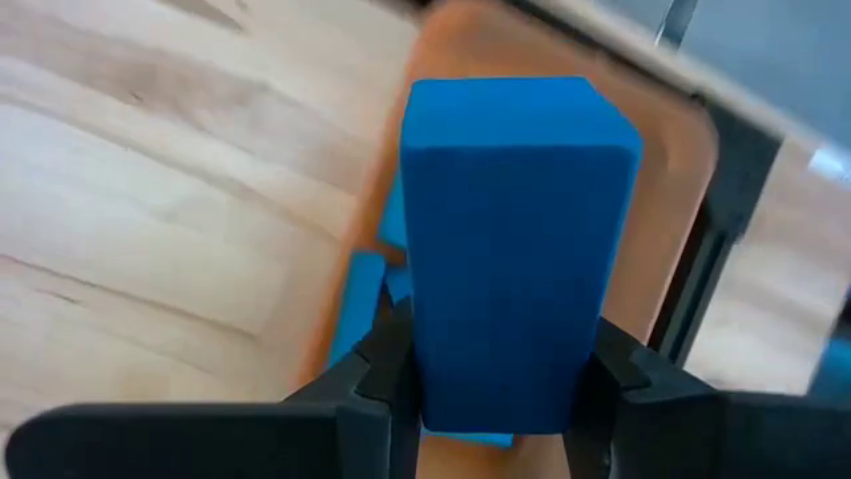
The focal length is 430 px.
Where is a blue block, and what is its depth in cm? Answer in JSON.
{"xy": [521, 147], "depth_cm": 5.3}
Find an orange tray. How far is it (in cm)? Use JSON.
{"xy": [480, 40], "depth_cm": 15.8}
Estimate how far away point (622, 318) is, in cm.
19.1
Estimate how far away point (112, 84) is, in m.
0.181
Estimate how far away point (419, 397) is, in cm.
8.1
